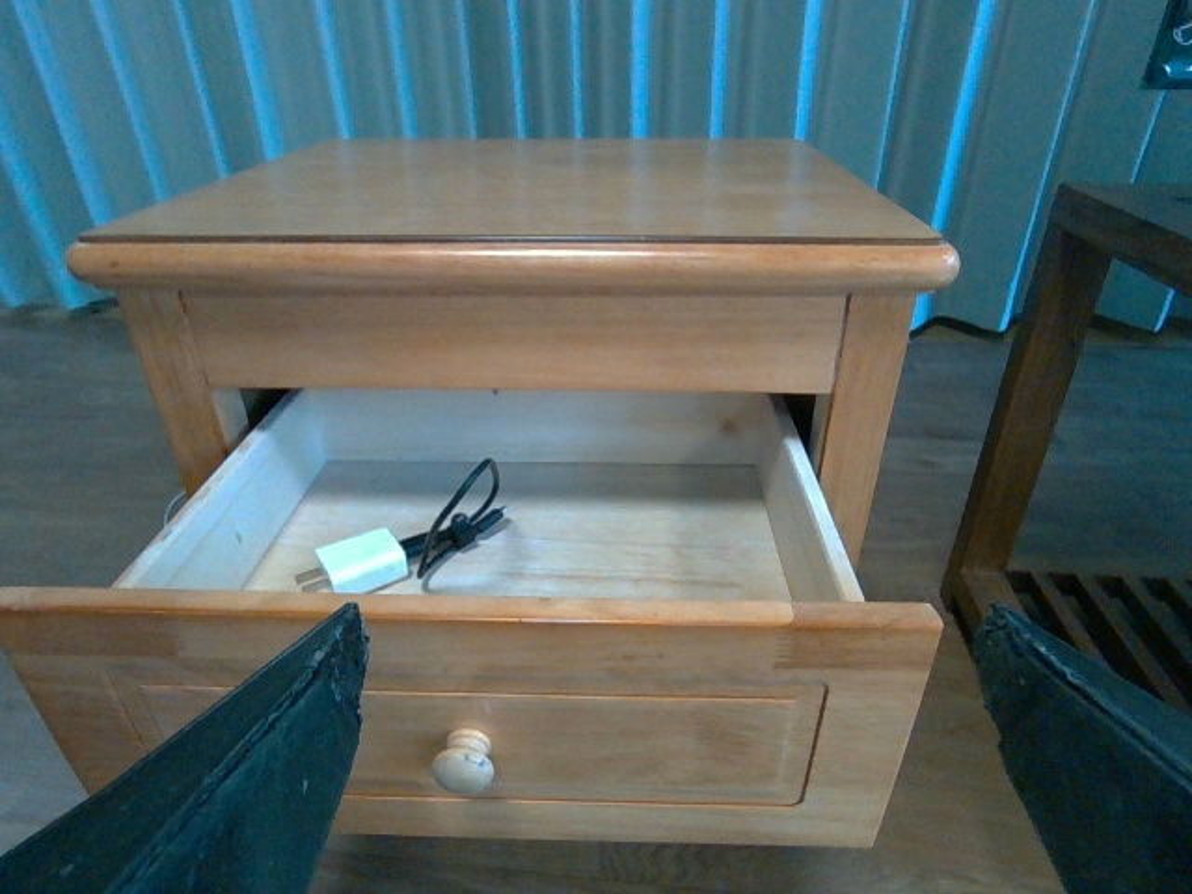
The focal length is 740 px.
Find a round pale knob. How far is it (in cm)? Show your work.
Position in the image: (462, 760)
Edge pixels: (463, 729), (463, 794)
Size in the image = 794 - 729 = 65 px
Actual size: about 2.5 cm
Depth = focal length * actual size / size in the image = 740 * 2.5 / 65 = 28.5 cm
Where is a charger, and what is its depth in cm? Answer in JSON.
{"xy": [362, 559], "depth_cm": 44.3}
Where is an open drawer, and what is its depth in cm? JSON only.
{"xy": [617, 699], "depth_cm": 30.0}
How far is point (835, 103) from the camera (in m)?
1.398
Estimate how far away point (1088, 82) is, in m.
1.338
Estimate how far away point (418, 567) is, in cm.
47.0
